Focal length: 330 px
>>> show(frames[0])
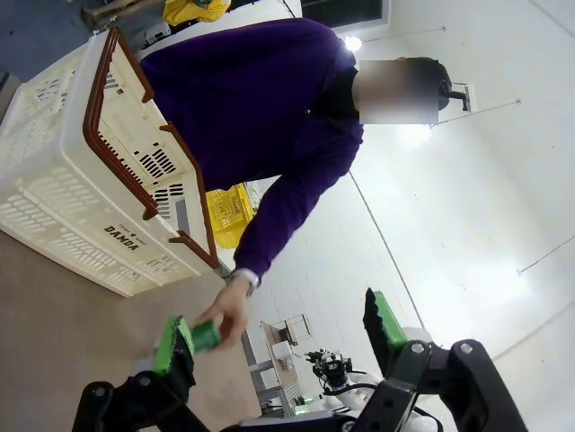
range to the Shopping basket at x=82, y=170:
28 cm.
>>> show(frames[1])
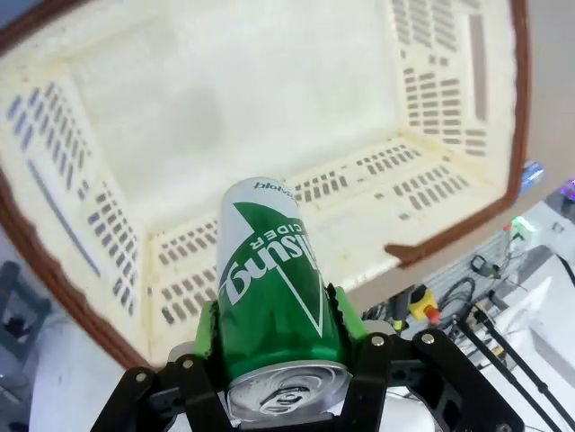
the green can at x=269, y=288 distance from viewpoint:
13 cm.
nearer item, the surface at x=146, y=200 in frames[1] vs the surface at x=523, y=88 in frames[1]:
The surface at x=523, y=88 in frames[1].
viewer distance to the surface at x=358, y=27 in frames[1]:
34 cm.
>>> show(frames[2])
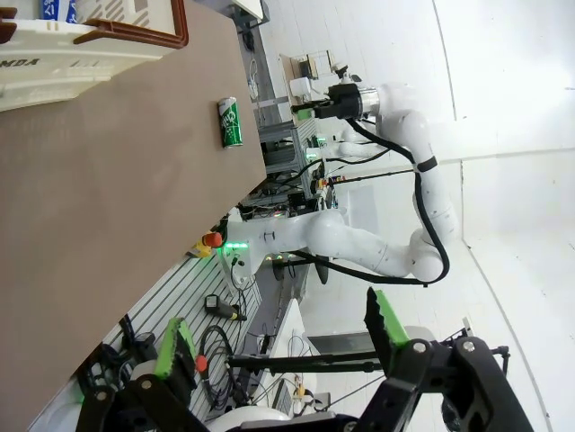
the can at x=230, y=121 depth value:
83 cm.
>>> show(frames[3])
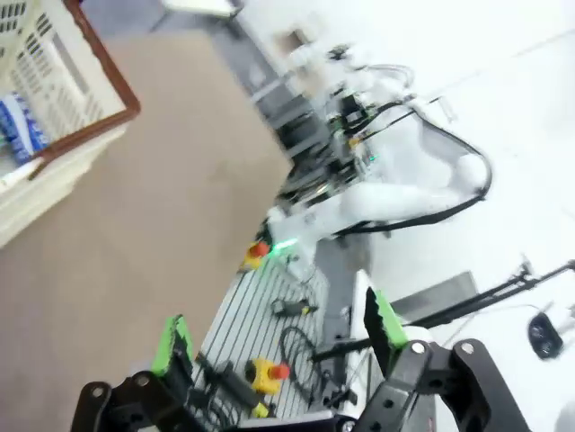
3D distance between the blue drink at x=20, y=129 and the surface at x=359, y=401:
112 cm.
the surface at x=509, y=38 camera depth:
280 cm.
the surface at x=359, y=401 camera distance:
94 cm.
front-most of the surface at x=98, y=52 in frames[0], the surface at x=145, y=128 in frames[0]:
The surface at x=98, y=52 in frames[0].
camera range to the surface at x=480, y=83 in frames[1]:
25 cm.
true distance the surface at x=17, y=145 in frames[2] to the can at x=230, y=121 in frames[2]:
60 cm.
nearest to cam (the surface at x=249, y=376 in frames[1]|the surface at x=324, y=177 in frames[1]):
The surface at x=249, y=376 in frames[1].
